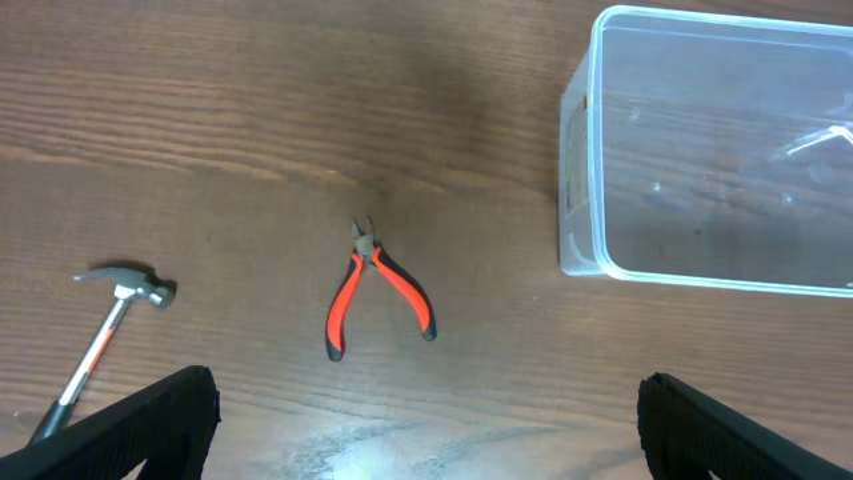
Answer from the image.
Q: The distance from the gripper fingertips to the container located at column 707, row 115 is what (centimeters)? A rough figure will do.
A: 41 cm.
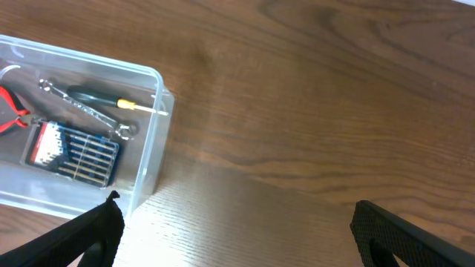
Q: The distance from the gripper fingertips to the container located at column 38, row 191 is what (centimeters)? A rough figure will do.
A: 41 cm.
